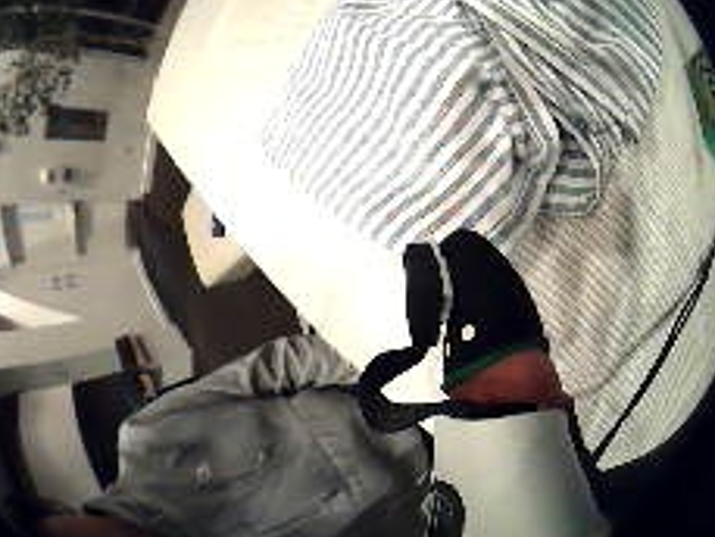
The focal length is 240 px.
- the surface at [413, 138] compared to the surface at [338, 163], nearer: The surface at [413, 138].
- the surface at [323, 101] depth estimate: 165 mm.
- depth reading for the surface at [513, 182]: 116 mm.
